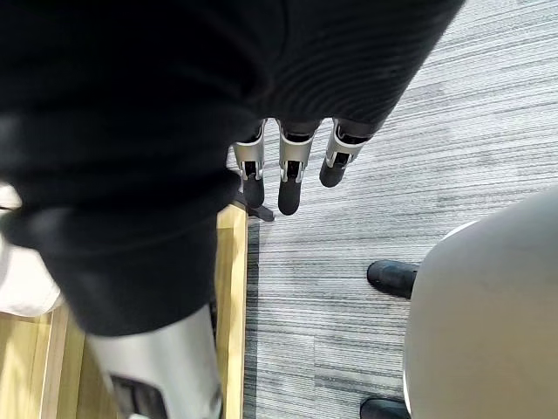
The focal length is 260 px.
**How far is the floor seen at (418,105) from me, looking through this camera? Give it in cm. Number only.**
57.4

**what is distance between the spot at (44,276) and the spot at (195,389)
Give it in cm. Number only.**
22.8

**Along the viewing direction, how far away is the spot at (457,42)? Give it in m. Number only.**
0.566

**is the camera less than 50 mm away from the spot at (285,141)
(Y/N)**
N

